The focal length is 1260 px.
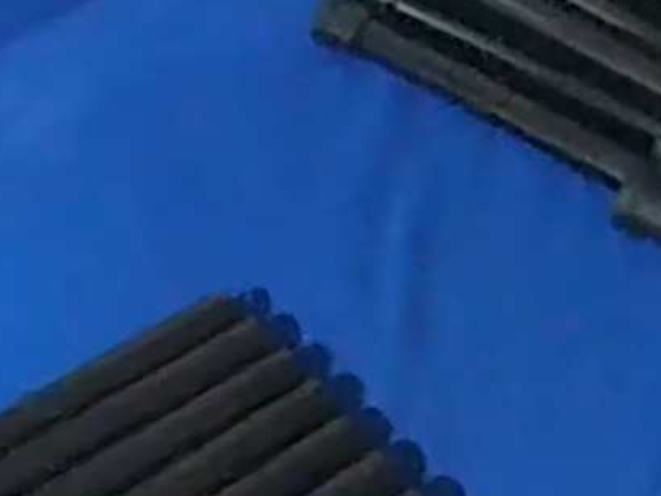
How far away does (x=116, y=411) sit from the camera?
56.7 centimetres

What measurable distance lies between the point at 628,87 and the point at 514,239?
12.4 cm

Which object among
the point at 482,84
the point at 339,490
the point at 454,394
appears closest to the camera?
the point at 339,490

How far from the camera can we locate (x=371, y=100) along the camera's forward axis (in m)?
0.755

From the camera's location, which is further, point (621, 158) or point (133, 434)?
point (621, 158)

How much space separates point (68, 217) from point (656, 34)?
348mm

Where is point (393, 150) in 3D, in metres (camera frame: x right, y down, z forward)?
(0.036, -0.055, 0.717)

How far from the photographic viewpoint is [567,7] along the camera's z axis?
0.731m

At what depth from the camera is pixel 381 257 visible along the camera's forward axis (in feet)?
2.131

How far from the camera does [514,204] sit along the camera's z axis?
654mm

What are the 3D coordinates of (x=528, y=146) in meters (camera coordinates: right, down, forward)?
(0.109, -0.056, 0.690)

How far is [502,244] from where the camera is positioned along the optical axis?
63.3cm

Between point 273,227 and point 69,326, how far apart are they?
0.393ft

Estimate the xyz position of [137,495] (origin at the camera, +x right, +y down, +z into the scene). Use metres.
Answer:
(-0.082, 0.105, 0.541)

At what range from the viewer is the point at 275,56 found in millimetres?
815

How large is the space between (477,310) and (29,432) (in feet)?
0.702

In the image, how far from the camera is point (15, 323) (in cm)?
68.3

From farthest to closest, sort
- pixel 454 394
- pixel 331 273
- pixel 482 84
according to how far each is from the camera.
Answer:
pixel 482 84, pixel 331 273, pixel 454 394

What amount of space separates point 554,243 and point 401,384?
11.0 cm

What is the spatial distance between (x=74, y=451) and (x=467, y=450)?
0.172m

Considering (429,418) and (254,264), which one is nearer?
(429,418)

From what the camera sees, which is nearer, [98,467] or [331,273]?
[98,467]

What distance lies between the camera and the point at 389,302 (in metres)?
0.624
